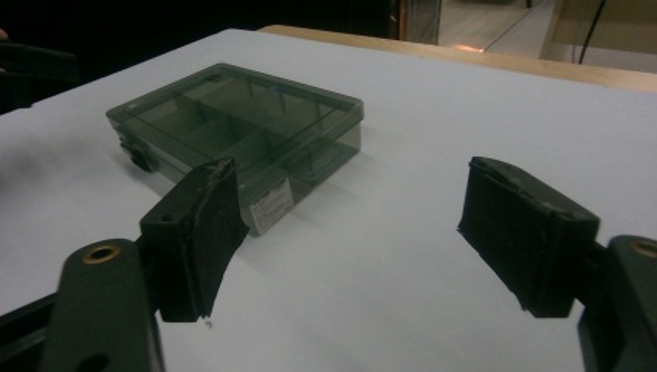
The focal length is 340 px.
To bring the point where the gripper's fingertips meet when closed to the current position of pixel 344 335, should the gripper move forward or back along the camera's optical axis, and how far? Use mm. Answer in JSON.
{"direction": "forward", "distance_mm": 63}

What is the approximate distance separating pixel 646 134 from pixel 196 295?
0.36 meters

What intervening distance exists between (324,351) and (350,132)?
16.5 centimetres

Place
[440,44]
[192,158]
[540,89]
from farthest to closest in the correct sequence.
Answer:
1. [440,44]
2. [540,89]
3. [192,158]

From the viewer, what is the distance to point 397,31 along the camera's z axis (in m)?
1.54

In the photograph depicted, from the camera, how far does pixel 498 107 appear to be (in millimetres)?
329

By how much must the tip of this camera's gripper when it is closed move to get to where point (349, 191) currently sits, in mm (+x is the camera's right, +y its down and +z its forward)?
(8, -2, 149)

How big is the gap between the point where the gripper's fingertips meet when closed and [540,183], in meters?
0.05

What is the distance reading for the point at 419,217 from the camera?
0.762 feet

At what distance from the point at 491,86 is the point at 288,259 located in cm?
29.6

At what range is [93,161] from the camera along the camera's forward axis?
0.34m

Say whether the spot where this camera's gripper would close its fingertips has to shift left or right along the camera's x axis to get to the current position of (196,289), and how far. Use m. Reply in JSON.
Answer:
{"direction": "left", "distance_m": 0.038}

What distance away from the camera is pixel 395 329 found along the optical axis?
17.5cm

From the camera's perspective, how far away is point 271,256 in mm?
220

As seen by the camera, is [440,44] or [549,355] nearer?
[549,355]

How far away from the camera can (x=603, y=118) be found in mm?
296

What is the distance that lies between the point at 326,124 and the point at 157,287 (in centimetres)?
19.4

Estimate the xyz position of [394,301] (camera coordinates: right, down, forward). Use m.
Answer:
(0.037, 0.064, 0.187)

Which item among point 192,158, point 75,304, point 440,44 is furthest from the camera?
point 440,44

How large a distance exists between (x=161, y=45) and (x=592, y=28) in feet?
4.56

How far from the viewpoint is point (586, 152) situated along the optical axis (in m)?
0.26

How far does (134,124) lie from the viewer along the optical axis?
0.28m

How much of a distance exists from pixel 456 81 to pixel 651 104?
17.2cm

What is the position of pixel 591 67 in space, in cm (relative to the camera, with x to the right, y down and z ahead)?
(32.5, -14.6, 41.3)

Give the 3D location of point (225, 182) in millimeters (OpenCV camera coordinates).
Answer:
(-28, -1, 91)

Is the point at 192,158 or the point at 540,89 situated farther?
the point at 540,89

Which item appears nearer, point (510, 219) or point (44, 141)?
point (510, 219)
